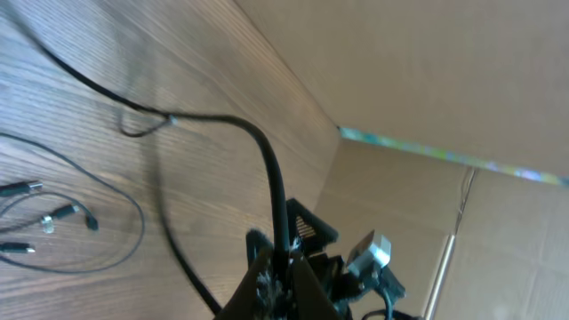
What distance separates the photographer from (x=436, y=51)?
47.9 centimetres

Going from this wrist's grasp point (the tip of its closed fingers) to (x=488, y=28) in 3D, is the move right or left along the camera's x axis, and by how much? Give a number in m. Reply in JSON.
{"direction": "right", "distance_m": 0.285}

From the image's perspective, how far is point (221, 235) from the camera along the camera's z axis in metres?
0.683

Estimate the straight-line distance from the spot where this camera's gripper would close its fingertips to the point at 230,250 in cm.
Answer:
66.8

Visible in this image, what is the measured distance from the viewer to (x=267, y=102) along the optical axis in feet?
2.305

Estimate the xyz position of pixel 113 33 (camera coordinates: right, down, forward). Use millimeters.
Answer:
(-240, -177, 398)

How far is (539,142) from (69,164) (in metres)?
0.881

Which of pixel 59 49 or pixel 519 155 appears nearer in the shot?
pixel 59 49

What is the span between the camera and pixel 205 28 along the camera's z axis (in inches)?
20.28

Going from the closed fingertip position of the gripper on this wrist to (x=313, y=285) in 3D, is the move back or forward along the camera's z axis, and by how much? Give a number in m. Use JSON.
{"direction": "back", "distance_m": 0.028}

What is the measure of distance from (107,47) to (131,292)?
414 mm

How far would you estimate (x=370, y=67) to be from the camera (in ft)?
1.953

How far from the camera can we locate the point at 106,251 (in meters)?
0.463

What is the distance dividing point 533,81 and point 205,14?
1.830ft

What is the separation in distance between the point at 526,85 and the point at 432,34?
186 mm

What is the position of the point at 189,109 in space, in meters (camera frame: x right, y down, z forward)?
(-0.175, -0.093, 0.528)

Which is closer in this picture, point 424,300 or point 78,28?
point 78,28

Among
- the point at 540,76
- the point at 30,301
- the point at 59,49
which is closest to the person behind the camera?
the point at 59,49

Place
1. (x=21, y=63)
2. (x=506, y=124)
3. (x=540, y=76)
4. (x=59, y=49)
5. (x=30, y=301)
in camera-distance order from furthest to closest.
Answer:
(x=506, y=124) → (x=540, y=76) → (x=30, y=301) → (x=59, y=49) → (x=21, y=63)

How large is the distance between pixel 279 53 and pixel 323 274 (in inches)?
21.28

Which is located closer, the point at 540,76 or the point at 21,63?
the point at 21,63

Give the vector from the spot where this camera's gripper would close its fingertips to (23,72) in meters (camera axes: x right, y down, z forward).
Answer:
(-0.304, -0.136, 0.238)

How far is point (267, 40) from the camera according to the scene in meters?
0.651

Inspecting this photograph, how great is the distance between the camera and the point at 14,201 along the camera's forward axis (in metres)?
0.354

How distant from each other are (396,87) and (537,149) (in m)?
0.359

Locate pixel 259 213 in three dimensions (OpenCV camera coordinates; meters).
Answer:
(-0.072, 0.144, 0.785)

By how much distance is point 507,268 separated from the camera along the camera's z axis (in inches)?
29.52
